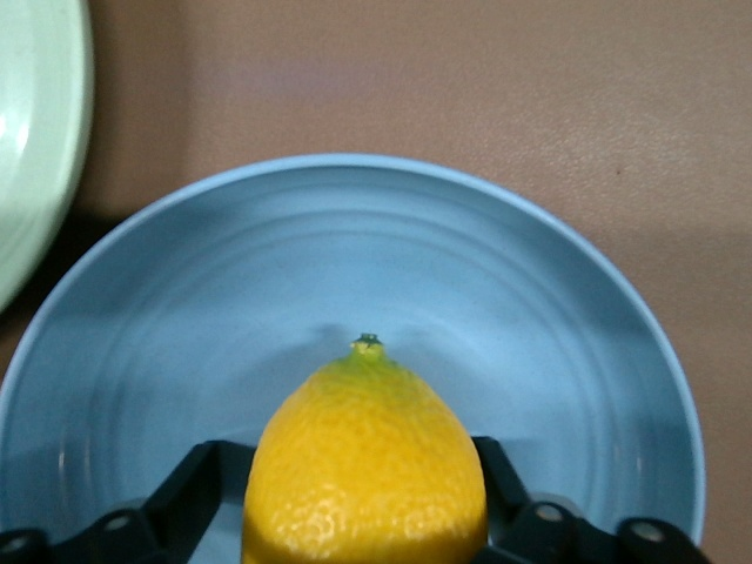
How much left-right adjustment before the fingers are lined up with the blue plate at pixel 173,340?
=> Left by 49 mm
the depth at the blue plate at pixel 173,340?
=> 132 mm
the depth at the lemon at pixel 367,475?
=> 90 mm
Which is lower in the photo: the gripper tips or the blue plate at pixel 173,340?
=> The gripper tips
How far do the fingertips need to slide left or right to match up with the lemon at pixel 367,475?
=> Right by 8 mm
